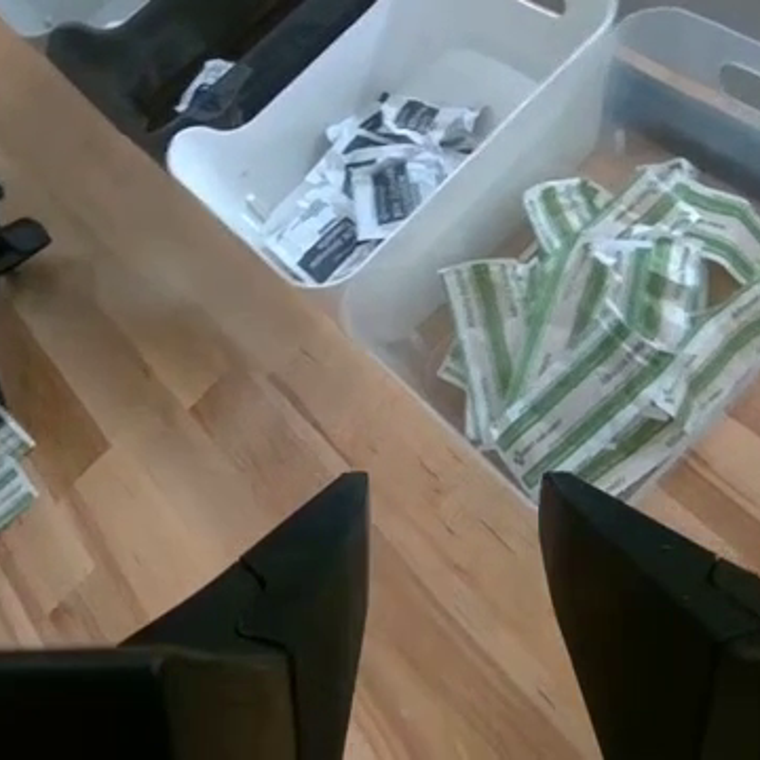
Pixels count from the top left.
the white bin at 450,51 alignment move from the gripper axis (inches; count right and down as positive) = [1, -4]
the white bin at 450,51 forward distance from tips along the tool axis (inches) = 14
